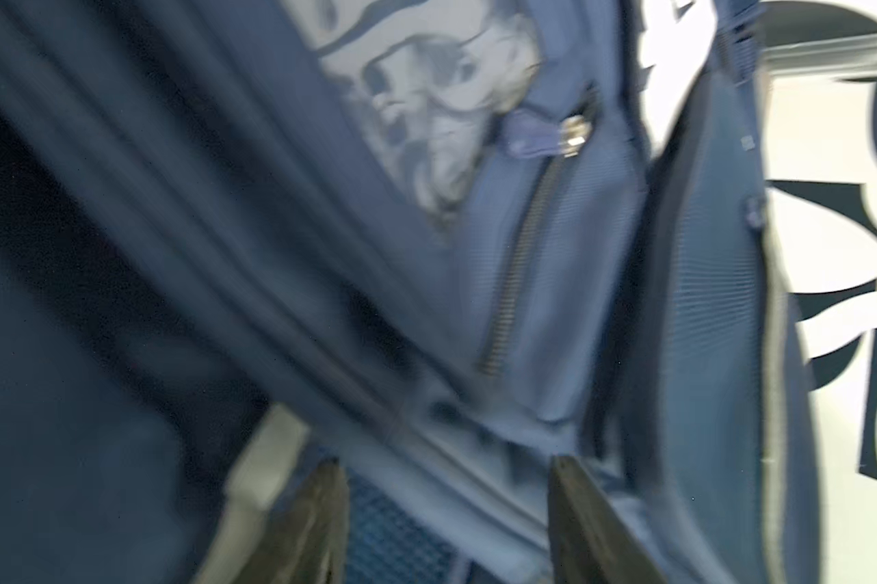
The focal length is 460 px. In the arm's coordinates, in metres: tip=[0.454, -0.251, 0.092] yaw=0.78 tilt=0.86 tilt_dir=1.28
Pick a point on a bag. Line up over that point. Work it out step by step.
Bag: at (374, 70)
Where the gripper would land: (372, 449)
Error right in the image ≈ 0.002 m
Error up in the image ≈ 0.083 m
Image right, in the arm's axes = (cos(yaw), sin(yaw)) = (cos(0.78), sin(0.78)) = (0.711, 0.703)
Image up, in the arm's axes = (-sin(yaw), cos(yaw)) = (-0.703, 0.711)
Move = error right × image right + error up × image up = 0.002 × (0.711, 0.703) + 0.083 × (-0.703, 0.711) = (-0.057, 0.060) m
Goal = tip + move = (0.454, -0.251) + (-0.057, 0.060) = (0.397, -0.191) m
Distance to move = √((-0.057)² + 0.060²) = 0.083 m
Lined up before moving (within 0.02 m)? 0.083 ≥ 0.02, so no
